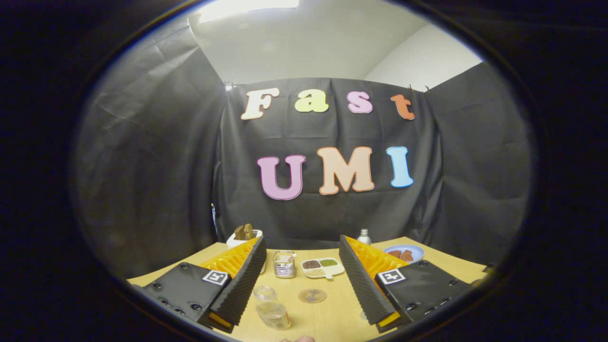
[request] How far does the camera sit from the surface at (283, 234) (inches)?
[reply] 33.4
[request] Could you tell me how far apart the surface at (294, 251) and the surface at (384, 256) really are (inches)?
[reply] 27.8
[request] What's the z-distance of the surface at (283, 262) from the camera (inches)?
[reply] 17.8
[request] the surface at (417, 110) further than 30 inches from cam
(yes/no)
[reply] yes
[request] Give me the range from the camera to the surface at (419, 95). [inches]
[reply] 40.6
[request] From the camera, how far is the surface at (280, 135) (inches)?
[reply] 36.2
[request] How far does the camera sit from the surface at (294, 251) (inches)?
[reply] 26.9
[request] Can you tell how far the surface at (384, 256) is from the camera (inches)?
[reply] 3.5
